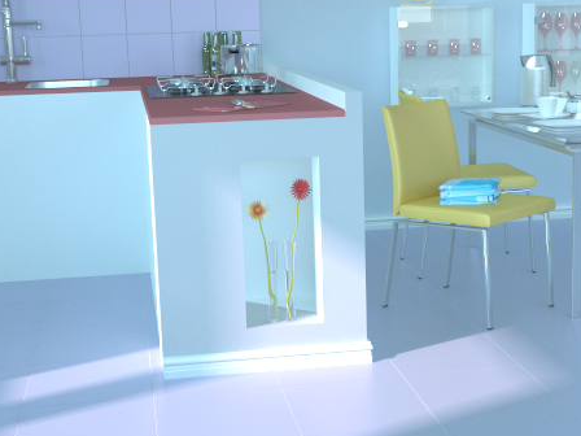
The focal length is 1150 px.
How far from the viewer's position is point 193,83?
14.0 feet

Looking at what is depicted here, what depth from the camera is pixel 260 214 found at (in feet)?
10.9

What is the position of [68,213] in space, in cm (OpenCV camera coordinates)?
(-88, -2, 457)

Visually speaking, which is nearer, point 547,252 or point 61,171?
point 547,252

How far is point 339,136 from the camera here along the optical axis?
3.28 metres

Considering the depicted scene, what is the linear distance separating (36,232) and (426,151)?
1601mm

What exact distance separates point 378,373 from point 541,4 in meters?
2.48

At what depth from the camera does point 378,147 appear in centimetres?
533

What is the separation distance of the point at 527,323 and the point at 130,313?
1.37 metres

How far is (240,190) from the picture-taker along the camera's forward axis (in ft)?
10.7

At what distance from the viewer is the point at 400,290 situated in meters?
4.25

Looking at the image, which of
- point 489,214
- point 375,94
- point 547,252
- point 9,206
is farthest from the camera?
point 375,94

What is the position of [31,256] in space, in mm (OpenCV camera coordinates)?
(-1022, 152, 4580)

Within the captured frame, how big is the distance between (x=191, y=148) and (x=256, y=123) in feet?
0.64

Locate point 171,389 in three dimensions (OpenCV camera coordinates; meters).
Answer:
(-0.33, 0.48, 3.22)

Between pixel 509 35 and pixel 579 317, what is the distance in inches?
75.6

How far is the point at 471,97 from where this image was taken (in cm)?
518

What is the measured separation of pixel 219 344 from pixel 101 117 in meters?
1.51

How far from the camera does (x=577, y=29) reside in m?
5.20

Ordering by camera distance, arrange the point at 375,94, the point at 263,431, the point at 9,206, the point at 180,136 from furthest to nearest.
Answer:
the point at 375,94
the point at 9,206
the point at 180,136
the point at 263,431

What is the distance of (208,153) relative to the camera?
3.23 metres

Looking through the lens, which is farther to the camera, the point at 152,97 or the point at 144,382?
the point at 152,97

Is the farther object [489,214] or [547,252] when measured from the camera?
[547,252]
